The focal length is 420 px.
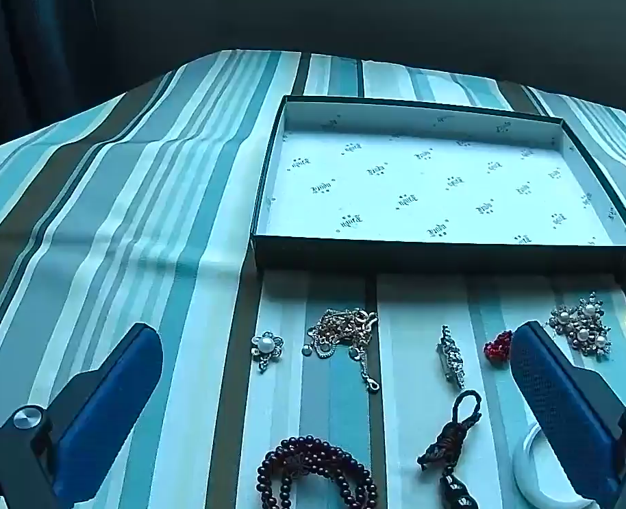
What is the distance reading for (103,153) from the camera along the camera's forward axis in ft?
1.370

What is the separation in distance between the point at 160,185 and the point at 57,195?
11.7 cm

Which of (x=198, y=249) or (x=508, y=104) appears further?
(x=508, y=104)

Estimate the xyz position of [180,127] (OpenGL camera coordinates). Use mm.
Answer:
(-165, 153, -482)

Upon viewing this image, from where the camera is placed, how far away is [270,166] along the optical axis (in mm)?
367

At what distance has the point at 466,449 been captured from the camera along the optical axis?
0.224m

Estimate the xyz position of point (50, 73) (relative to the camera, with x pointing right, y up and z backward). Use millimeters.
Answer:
(-535, 344, -667)

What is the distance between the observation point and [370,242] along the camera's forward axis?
11.27 inches

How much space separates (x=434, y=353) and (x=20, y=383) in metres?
0.294

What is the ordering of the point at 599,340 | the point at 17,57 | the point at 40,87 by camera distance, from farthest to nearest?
the point at 40,87
the point at 17,57
the point at 599,340

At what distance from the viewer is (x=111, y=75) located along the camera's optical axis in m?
0.890

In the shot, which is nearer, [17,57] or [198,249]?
[198,249]

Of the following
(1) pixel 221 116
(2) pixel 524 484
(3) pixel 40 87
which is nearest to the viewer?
(2) pixel 524 484

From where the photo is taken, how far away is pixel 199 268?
31.4 centimetres

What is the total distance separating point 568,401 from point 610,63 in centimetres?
101.9

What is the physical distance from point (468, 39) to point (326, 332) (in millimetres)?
767

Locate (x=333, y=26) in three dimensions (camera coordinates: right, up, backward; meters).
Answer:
(0.039, 0.474, -0.787)

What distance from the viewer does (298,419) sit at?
0.241 metres

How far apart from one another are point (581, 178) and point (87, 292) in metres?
0.489

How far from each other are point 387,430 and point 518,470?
8.6cm

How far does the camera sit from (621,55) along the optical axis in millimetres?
700

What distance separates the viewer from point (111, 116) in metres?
0.529

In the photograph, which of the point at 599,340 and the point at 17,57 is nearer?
the point at 599,340
